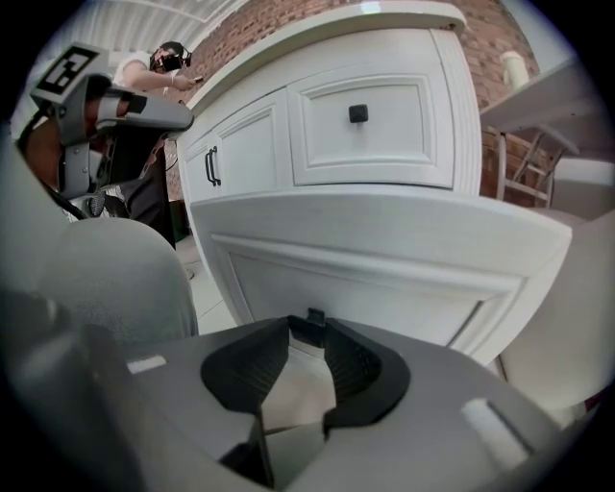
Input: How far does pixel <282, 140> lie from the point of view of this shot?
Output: 263 millimetres
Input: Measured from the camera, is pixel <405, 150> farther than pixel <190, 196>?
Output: no
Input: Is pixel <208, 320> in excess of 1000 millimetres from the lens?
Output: no
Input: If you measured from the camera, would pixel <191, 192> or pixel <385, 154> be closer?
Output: pixel <385, 154>
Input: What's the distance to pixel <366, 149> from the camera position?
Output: 208 millimetres
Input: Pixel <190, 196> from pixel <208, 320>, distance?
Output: 532 millimetres
